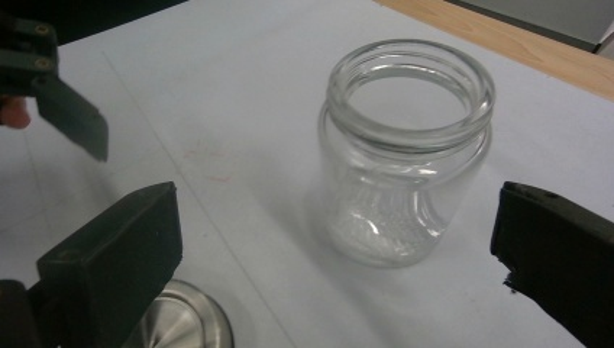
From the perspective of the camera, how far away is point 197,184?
229mm

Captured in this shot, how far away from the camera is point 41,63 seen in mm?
146

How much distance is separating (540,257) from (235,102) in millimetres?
256

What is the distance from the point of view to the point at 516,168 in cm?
21.6

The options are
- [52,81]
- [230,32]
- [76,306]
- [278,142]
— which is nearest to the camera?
[76,306]

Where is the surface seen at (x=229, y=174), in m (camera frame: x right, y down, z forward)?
(-0.057, 0.001, 0.233)

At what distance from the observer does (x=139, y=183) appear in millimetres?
234

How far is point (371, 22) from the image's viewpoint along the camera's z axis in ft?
1.177

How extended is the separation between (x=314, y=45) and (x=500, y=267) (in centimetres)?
26.7

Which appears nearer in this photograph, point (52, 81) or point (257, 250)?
point (52, 81)

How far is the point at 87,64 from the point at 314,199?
0.306 m

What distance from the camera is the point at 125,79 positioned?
31.9cm

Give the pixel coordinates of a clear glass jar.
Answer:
(404, 152)

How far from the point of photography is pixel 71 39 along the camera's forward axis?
0.399 meters

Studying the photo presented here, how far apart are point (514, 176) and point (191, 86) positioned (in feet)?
0.924

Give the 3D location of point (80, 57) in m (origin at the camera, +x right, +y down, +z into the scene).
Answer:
(-0.253, -0.130, 0.350)

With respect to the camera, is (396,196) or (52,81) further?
(396,196)

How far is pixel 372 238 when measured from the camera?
0.192 meters
